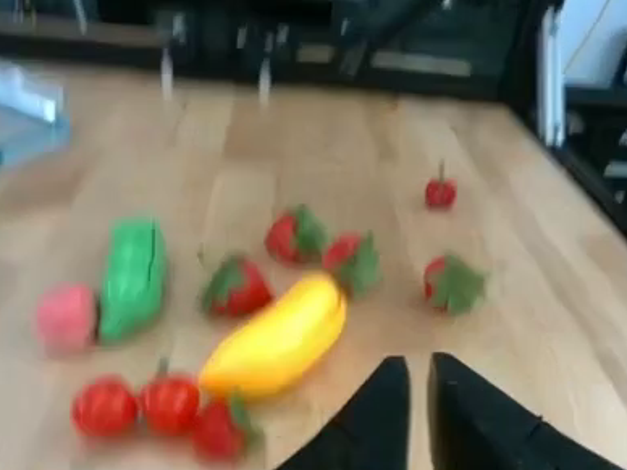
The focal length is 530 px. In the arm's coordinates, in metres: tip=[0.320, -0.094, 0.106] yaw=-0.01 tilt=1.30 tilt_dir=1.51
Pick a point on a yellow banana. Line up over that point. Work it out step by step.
Yellow banana: at (262, 359)
Where the gripper would land: below the image
Error right in the image ≈ -0.039 m
Error up in the image ≈ 0.096 m
Image right, in the arm's axes = (cos(yaw), sin(yaw)) = (cos(-0.01), sin(-0.01)) = (1.000, -0.010)
Image up, in the arm's axes = (-sin(yaw), cos(yaw)) = (0.010, 1.000)
Move = error right × image right + error up × image up = -0.039 × (1.000, -0.010) + 0.096 × (0.010, 1.000) = (-0.038, 0.096) m
Target = tip + move = (0.320, -0.094) + (-0.038, 0.096) = (0.282, 0.002) m
Distance to move = √((-0.038)² + 0.096²) = 0.103 m
Lined up already (within 0.02 m)? 0.103 ≥ 0.02, so no
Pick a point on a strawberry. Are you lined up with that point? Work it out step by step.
Strawberry: at (456, 285)
Where the gripper would land: below the image
Error right in the image ≈ 0.061 m
Error up in the image ≈ 0.171 m
Image right, in the arm's axes = (cos(yaw), sin(yaw)) = (cos(-0.01), sin(-0.01)) = (1.000, -0.010)
Image up, in the arm's axes = (-sin(yaw), cos(yaw)) = (0.010, 1.000)
Move = error right × image right + error up × image up = 0.061 × (1.000, -0.010) + 0.171 × (0.010, 1.000) = (0.063, 0.170) m
Target = tip + move = (0.320, -0.094) + (0.063, 0.170) = (0.383, 0.076) m
Distance to move = √(0.063² + 0.170²) = 0.181 m
Lined up (within 0.02 m)? 0.181 ≥ 0.02, so no
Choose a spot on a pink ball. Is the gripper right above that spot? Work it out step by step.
Pink ball: at (68, 302)
Where the gripper would land: below the image
Error right in the image ≈ -0.135 m
Error up in the image ≈ 0.121 m
Image right, in the arm's axes = (cos(yaw), sin(yaw)) = (cos(-0.01), sin(-0.01)) = (1.000, -0.010)
Image up, in the arm's axes = (-sin(yaw), cos(yaw)) = (0.010, 1.000)
Move = error right × image right + error up × image up = -0.135 × (1.000, -0.010) + 0.121 × (0.010, 1.000) = (-0.134, 0.122) m
Target = tip + move = (0.320, -0.094) + (-0.134, 0.122) = (0.186, 0.028) m
Distance to move = √((-0.134)² + 0.122²) = 0.181 m
Lined up (within 0.02 m)? 0.181 ≥ 0.02, so no
